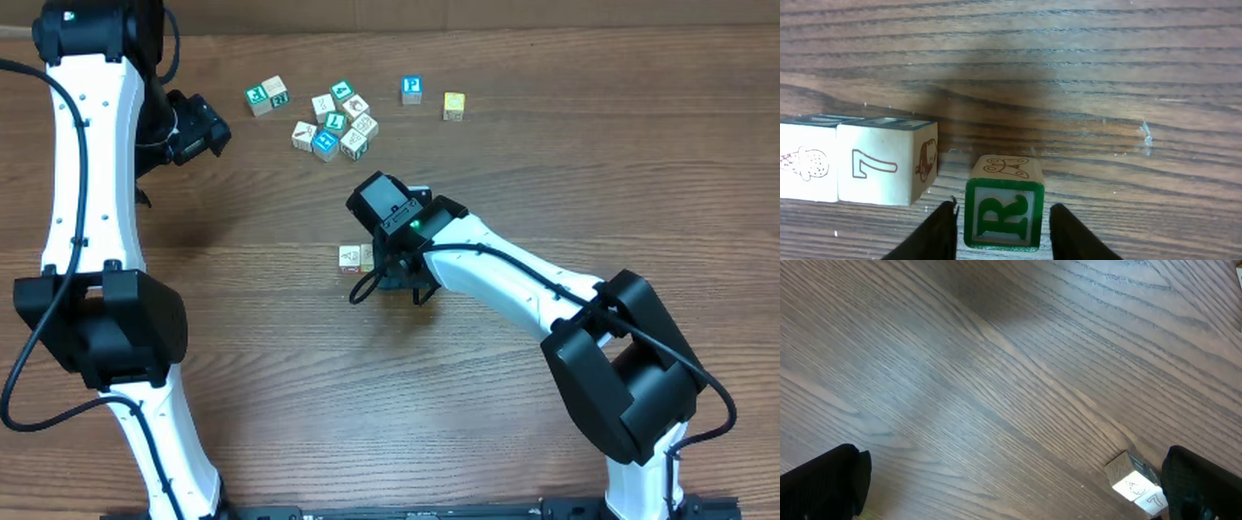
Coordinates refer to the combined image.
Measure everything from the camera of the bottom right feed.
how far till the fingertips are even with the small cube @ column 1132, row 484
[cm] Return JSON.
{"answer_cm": 13.2}
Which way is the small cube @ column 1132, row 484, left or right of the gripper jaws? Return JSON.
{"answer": "right"}
